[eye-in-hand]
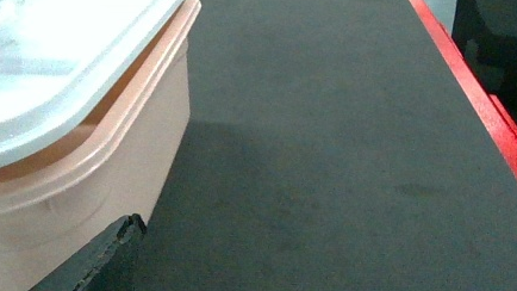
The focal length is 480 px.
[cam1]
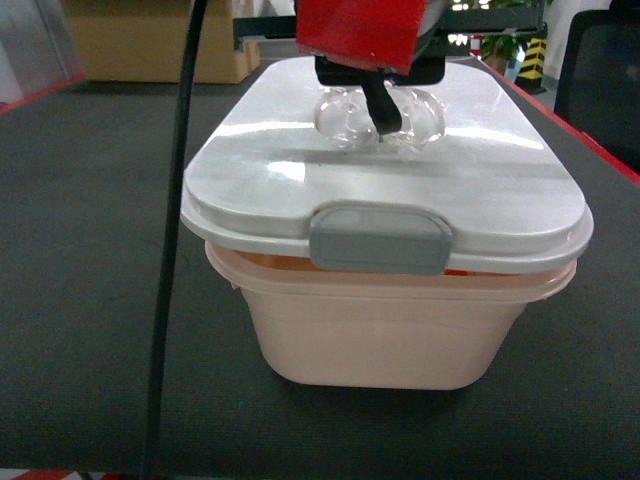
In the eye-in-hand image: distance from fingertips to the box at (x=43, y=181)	17 centimetres
